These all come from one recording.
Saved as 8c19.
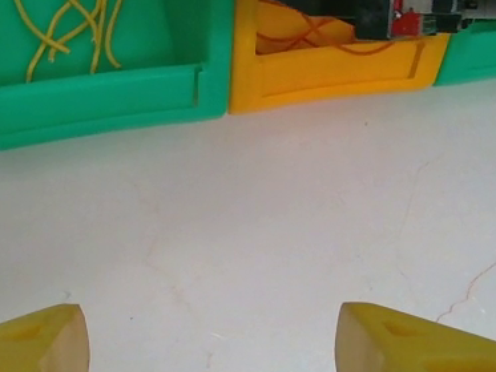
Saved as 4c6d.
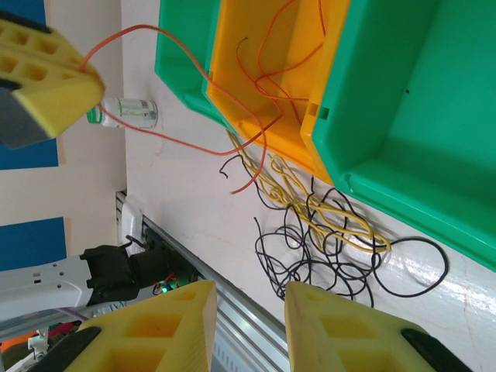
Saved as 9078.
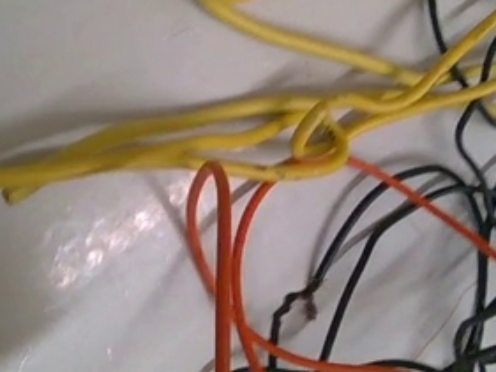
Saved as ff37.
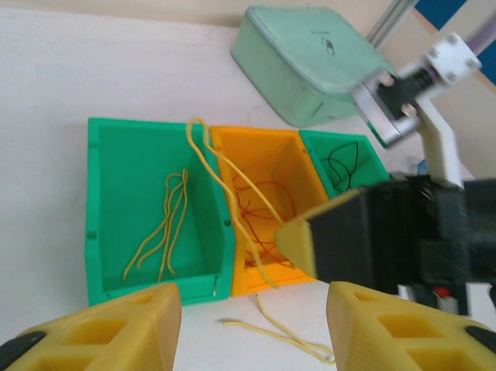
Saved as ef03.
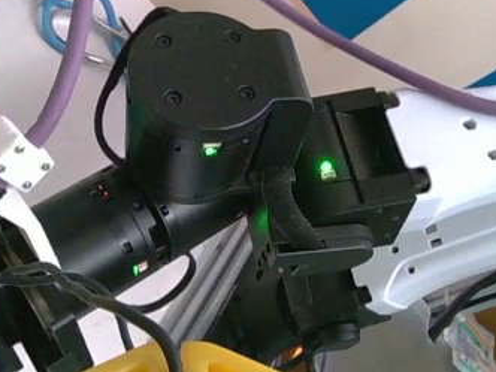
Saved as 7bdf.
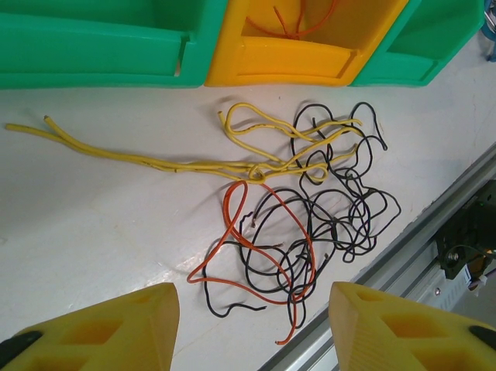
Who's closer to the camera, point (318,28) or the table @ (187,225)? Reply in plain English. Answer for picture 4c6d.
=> point (318,28)
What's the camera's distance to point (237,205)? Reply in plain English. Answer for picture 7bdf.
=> About 210 mm from the camera.
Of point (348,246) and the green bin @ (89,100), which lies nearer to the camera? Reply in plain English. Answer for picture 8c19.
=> Going with the green bin @ (89,100).
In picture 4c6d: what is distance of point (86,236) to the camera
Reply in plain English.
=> Point (86,236) sits about 769 mm away.
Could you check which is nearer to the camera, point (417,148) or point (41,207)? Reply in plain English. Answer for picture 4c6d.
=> Point (417,148), it seems.
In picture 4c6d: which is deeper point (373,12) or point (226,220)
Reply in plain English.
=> Point (226,220) is deeper.
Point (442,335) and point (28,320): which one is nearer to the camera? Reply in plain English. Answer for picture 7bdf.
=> The nearer one is point (442,335).
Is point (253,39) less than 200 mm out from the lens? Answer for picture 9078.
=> Yep
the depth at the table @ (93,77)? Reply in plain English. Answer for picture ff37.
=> Depth: 422 mm.
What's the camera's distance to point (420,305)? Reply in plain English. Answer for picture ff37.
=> Somewhere near 73 mm.
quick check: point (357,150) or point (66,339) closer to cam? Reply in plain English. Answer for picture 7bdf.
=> The nearer one is point (66,339).
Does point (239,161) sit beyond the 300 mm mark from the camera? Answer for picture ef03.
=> Nope
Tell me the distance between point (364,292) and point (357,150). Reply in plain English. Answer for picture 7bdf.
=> They're about 221 mm apart.
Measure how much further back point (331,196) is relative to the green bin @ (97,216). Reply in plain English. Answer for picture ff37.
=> About 104 mm.
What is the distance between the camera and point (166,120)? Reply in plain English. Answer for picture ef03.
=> Close to 203 mm.
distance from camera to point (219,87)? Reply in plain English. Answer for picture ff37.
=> Looks like 508 mm.
